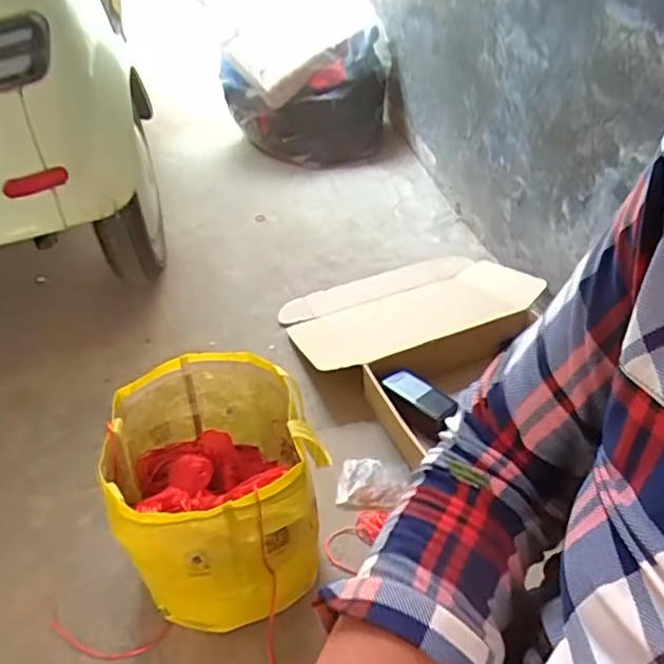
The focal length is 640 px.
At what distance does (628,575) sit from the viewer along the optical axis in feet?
0.885

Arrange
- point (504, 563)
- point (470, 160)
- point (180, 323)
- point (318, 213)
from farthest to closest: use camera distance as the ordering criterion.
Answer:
point (318, 213) > point (470, 160) > point (180, 323) > point (504, 563)

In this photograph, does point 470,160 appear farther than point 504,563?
Yes

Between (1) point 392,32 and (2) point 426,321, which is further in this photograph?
(1) point 392,32

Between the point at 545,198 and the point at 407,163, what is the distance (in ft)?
2.184

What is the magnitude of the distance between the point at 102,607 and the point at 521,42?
3.520ft

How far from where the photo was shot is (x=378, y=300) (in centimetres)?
127.4

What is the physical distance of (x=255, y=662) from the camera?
755 millimetres

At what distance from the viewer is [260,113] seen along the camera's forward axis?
1645mm

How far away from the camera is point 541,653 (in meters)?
0.344

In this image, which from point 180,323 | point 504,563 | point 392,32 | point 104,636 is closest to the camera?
point 504,563

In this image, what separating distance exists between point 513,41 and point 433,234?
44.8 cm

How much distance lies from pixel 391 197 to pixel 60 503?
1.013 m

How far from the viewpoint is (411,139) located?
1.698m

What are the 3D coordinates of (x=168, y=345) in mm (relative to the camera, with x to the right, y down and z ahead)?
(-311, 25, 1209)

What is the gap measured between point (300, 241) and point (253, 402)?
67.4 cm

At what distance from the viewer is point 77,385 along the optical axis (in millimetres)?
1131

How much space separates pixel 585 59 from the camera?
35.76 inches

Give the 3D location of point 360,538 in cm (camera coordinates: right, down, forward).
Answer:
(3.9, 28.0, 86.5)

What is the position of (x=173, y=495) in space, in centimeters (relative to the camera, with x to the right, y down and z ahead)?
(-18.9, 19.6, 76.0)

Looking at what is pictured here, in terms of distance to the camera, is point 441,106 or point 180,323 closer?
point 180,323

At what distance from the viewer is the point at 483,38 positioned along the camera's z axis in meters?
1.203

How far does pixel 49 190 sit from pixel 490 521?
0.912 meters
